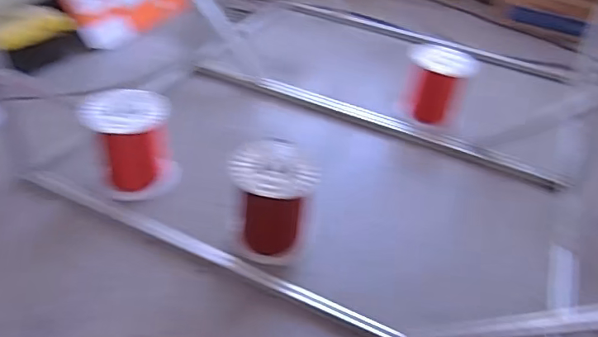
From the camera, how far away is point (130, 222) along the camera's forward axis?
130.0 centimetres

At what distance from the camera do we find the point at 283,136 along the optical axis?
1.71 metres

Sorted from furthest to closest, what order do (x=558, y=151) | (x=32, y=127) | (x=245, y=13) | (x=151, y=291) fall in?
(x=245, y=13) → (x=558, y=151) → (x=32, y=127) → (x=151, y=291)

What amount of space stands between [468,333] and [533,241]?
570mm

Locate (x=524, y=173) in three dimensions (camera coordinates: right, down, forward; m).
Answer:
(0.699, 0.014, 1.535)

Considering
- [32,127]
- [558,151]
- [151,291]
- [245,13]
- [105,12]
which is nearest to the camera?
[151,291]

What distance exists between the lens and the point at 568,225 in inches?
55.87

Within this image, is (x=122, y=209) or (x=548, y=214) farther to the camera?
(x=548, y=214)

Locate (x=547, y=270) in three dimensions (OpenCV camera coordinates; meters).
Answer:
(0.646, 0.266, 1.291)

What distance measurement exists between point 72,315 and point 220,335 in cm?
34.7

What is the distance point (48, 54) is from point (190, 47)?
0.51 metres

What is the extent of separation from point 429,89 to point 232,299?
1.01 meters

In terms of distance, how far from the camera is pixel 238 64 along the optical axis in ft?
6.15

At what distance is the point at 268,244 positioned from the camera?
125.9 centimetres

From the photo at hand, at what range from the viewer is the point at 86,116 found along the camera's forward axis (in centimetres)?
123.3

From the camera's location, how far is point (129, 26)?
2.03m

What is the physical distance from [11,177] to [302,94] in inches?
39.67

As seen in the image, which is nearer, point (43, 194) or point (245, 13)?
point (43, 194)

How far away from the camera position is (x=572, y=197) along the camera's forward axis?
4.720ft

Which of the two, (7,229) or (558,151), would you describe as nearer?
(7,229)

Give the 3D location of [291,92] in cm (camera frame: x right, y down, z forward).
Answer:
(-3.0, -29.0, 190.1)

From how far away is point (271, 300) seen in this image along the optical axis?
1199 millimetres

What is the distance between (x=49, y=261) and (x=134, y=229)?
20.9cm
